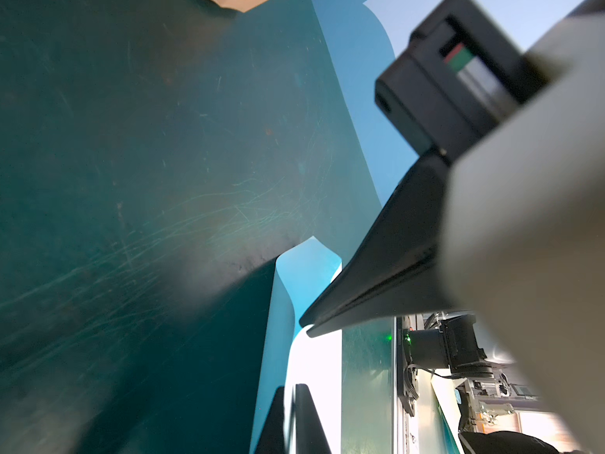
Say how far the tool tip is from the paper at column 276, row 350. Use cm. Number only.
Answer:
5.3
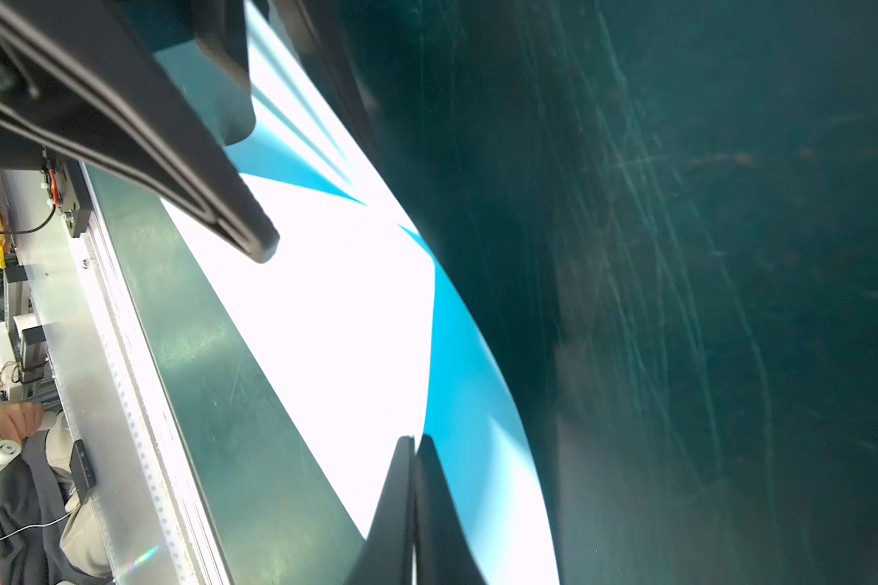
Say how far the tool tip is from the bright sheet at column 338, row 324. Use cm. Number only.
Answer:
6.8
